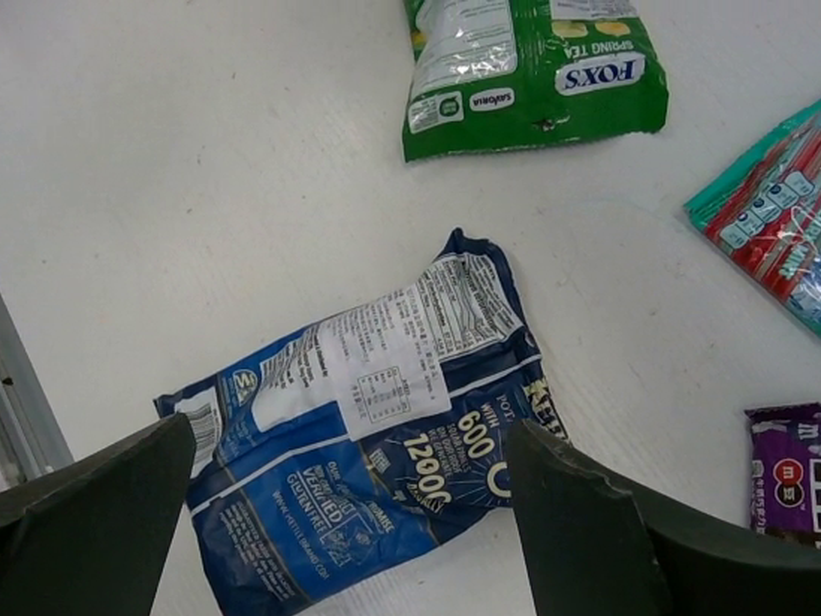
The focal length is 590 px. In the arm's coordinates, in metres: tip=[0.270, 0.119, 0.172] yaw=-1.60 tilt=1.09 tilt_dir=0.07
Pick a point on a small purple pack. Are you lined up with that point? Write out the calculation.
Small purple pack: pixel (802, 441)
Going straight down, the gripper lands at: (408, 455)
Offset right in the picture ≈ 0.170 m
Offset up in the picture ≈ 0.006 m
Picture right, in the arm's axes = (cos(yaw), sin(yaw)) = (cos(-1.60), sin(-1.60)) = (-0.029, -1.000)
Picture up, in the arm's axes = (-sin(yaw), cos(yaw)) = (1.000, -0.029)
Move = offset right · picture right + offset up · picture up = 0.170 · (-0.029, -1.000) + 0.006 · (1.000, -0.029) = (0.001, -0.170) m
Target = tip + move = (0.270, 0.119) + (0.001, -0.170) = (0.271, -0.051) m
Length of the move = √(0.001² + (-0.170)²) = 0.170 m
Lined up (within 0.02 m)? 0.170 ≥ 0.02, so no
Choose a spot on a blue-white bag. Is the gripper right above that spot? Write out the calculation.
Blue-white bag: pixel (350, 455)
Going straight down, the gripper lands at: (408, 455)
Offset right in the picture ≈ -0.026 m
Offset up in the picture ≈ 0.000 m
Picture right, in the arm's axes = (cos(yaw), sin(yaw)) = (cos(-1.60), sin(-1.60)) = (-0.029, -1.000)
Picture up, in the arm's axes = (-sin(yaw), cos(yaw)) = (1.000, -0.029)
Move = offset right · picture right + offset up · picture up = -0.026 · (-0.029, -1.000) + 0.000 · (1.000, -0.029) = (0.001, 0.026) m
Target = tip + move = (0.270, 0.119) + (0.001, 0.026) = (0.271, 0.145) m
Length of the move = √(0.001² + 0.026²) = 0.026 m
Lined up (within 0.02 m)? 0.026 ≥ 0.02, so no
